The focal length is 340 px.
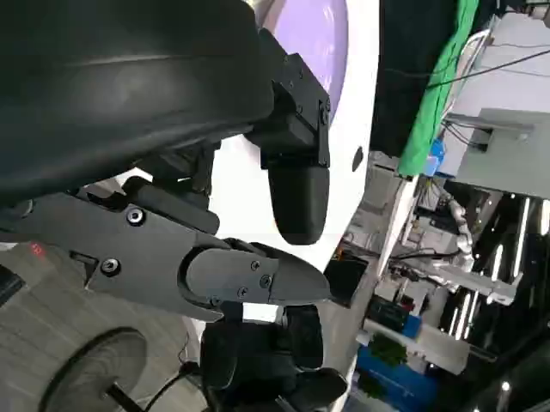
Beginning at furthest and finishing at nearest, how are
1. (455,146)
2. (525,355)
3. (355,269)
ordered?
(525,355) → (355,269) → (455,146)

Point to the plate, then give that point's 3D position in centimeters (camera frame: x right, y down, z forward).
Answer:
[322, 43], at (5.0, -19.3, 39.5)

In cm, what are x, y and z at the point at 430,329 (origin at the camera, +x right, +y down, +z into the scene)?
(188.4, 152.7, 418.5)

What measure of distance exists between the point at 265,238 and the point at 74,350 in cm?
91.8

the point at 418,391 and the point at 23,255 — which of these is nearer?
the point at 23,255

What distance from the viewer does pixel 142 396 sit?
1.386 m

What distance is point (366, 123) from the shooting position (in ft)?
2.343

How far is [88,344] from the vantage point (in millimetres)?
1052

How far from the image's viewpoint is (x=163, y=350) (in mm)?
1416

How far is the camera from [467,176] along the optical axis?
1373mm

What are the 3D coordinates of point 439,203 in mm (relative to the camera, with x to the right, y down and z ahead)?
(1117, -24, 2356)

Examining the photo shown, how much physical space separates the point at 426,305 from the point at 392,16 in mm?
4422

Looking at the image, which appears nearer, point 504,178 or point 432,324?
point 504,178

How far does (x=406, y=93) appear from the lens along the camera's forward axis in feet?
2.945

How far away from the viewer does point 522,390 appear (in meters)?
3.051

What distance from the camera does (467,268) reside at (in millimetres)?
2122

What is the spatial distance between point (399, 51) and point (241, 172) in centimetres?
69.4

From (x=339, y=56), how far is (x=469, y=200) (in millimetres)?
2197
